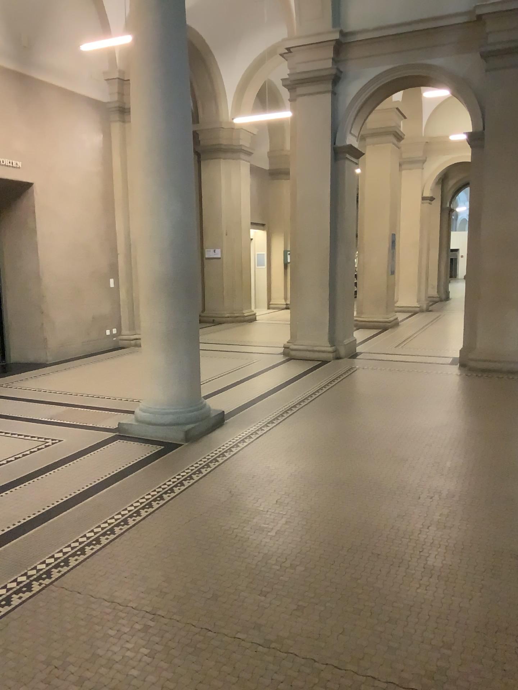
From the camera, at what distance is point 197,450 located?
4676mm

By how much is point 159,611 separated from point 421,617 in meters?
1.14

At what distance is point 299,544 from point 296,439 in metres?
1.79

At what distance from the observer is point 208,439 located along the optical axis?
493 cm

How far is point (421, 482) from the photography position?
3.90 metres

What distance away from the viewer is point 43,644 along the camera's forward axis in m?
2.33

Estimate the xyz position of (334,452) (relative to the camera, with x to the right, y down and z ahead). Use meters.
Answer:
(0.60, 0.91, 4.52)

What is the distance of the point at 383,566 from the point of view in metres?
2.88

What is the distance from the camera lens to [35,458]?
4.42 meters

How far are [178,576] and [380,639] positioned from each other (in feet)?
3.30

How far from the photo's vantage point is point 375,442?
4719 mm

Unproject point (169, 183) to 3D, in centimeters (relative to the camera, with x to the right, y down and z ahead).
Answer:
(-76, -134, 497)

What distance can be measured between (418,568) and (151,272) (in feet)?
10.5

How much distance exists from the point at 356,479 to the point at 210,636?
6.04 feet

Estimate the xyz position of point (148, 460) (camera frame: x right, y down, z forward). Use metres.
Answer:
(-0.84, 0.95, 4.42)

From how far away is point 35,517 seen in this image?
11.3ft

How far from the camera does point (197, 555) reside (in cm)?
300

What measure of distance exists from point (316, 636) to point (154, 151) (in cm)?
397
